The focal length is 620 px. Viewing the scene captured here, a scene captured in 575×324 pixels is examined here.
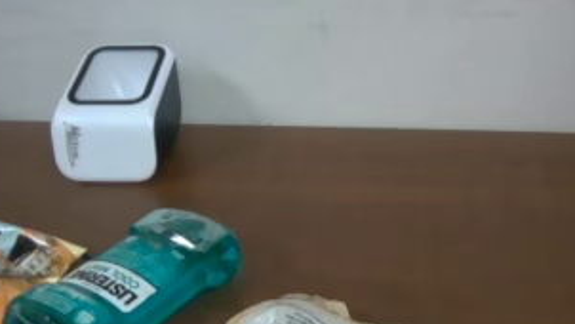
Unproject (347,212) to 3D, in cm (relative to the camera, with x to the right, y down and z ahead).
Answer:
(4.8, 4.0, 48.4)

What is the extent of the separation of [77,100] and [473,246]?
1.157ft

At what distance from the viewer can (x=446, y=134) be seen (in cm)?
60.4

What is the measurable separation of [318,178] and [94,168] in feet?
0.63

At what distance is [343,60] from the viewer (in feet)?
1.97

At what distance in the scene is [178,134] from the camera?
2.000ft

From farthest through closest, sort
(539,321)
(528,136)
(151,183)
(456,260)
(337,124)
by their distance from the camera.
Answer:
(337,124) > (528,136) > (151,183) > (456,260) > (539,321)

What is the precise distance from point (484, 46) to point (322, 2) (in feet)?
0.51

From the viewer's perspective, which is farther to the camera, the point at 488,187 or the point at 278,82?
the point at 278,82

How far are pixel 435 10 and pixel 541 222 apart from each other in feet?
0.73

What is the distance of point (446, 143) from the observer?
0.59m

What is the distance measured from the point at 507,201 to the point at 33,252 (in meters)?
0.35

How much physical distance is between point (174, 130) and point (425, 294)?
0.30 m

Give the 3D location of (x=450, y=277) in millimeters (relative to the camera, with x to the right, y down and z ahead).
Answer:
(109, 77, 401)

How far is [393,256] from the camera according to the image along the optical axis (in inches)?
16.77

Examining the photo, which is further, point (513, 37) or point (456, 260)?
point (513, 37)

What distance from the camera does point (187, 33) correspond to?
0.62 m

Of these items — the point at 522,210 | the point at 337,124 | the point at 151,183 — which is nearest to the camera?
the point at 522,210

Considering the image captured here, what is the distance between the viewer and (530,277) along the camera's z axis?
395mm

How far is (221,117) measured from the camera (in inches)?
25.77

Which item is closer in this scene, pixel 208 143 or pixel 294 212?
pixel 294 212

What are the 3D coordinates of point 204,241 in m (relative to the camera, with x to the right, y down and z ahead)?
(-0.051, 0.050, 0.393)

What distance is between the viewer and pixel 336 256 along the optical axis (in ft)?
1.41
